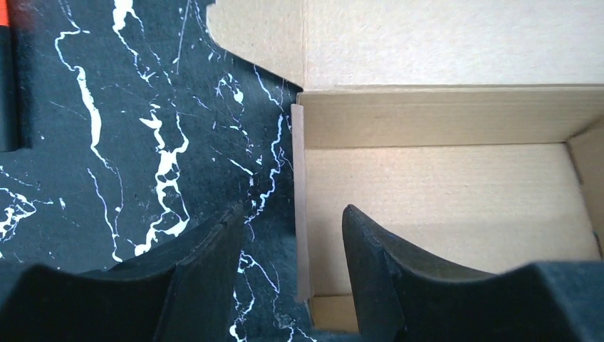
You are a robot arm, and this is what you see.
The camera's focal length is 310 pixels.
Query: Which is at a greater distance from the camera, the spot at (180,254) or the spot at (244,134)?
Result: the spot at (244,134)
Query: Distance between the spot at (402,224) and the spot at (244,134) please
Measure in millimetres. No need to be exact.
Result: approx. 116 mm
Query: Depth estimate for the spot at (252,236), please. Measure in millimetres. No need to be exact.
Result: approx. 212 mm
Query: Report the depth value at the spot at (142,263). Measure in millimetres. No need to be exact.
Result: approx. 78 mm
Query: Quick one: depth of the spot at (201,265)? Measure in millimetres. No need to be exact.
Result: approx. 87 mm
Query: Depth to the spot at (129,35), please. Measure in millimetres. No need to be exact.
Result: approx. 182 mm
